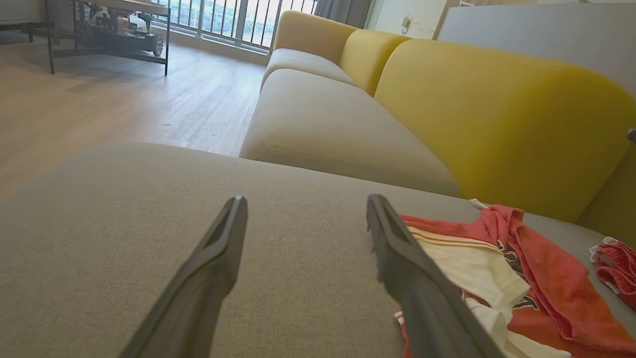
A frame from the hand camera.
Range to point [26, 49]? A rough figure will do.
1876 millimetres
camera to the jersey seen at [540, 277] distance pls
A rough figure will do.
367 millimetres
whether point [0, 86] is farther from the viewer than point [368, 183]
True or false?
true
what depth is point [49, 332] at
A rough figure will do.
192 millimetres
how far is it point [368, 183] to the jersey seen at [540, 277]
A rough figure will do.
268 millimetres
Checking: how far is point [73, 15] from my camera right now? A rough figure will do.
2132 millimetres
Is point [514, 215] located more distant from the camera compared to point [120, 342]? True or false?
true
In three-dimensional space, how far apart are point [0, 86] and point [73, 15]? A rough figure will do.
1175 millimetres
